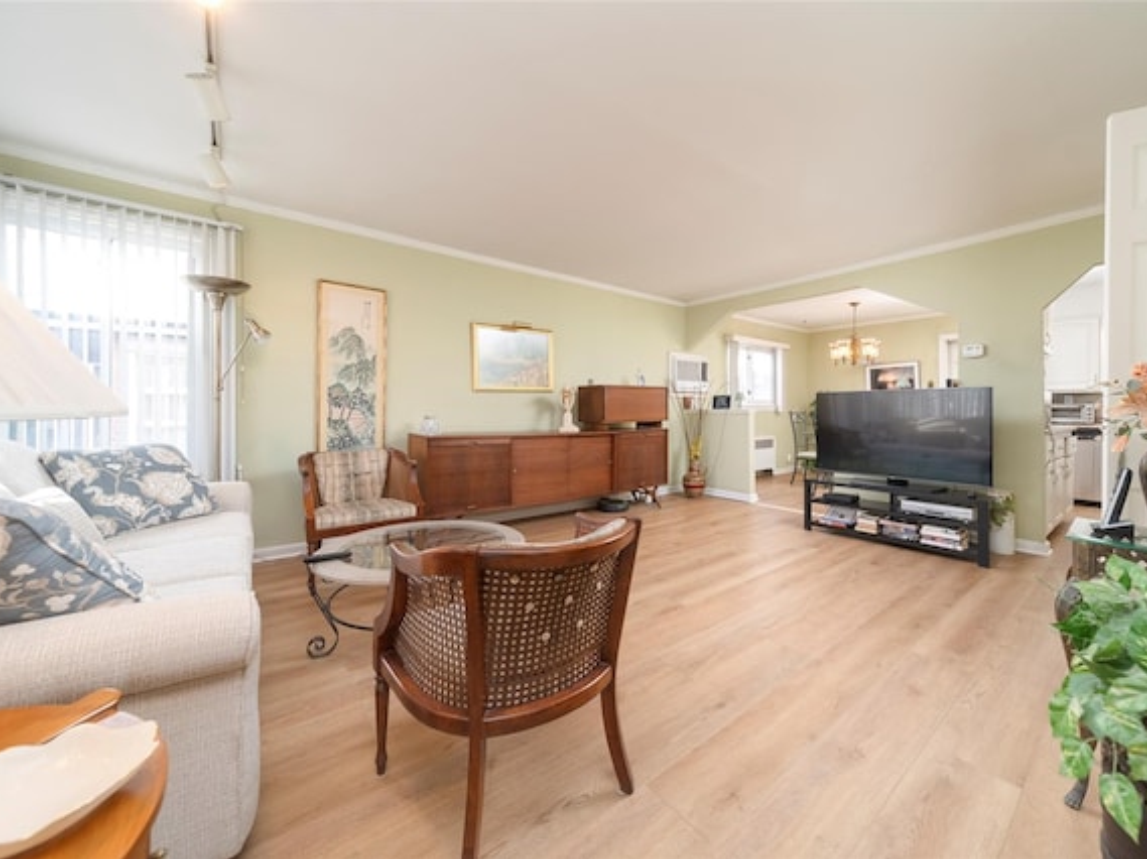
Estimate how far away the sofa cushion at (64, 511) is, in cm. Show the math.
Endpoints: (27, 492), (104, 541)
Actual size: about 35.1 cm
Apparent size = sqrt((104 - 27)^2 + (541 - 492)^2) = 91 px
Focal length: about 470 px
Depth = focal length * actual size / apparent size = 470 * 35.1 / 91 = 181.3 cm
